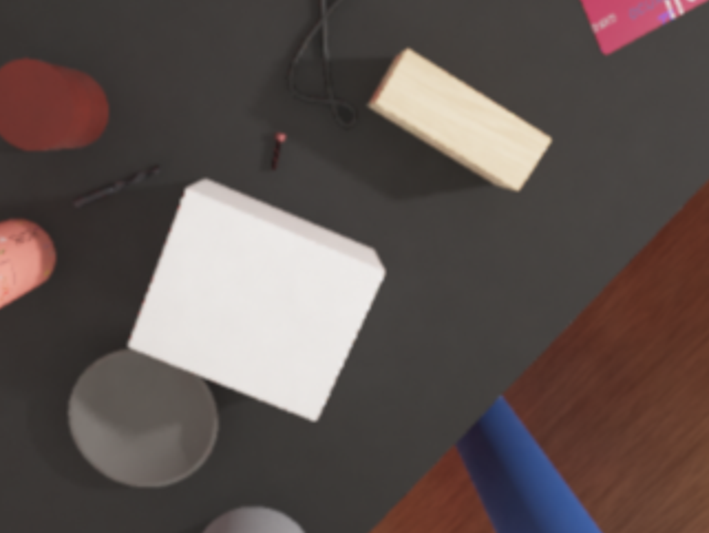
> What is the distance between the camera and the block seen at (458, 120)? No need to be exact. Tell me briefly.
Somewhere near 46 cm.
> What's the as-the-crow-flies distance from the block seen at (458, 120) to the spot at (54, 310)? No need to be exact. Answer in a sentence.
The distance is about 34 cm.
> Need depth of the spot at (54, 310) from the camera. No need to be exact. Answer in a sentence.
The camera is 52 cm from the spot at (54, 310).
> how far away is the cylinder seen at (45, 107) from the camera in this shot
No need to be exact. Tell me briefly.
Approximately 42 cm.
